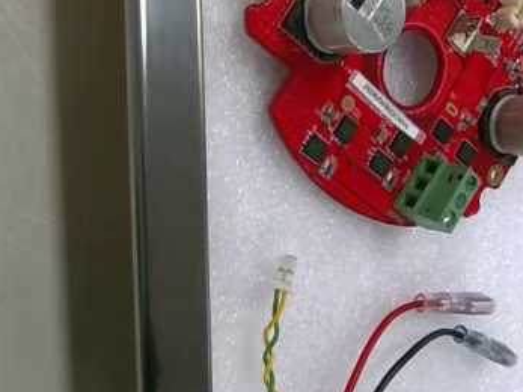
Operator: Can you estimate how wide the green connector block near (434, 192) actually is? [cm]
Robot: Approx. 1.4 cm.
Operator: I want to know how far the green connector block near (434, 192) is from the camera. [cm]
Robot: Approx. 14.1 cm.
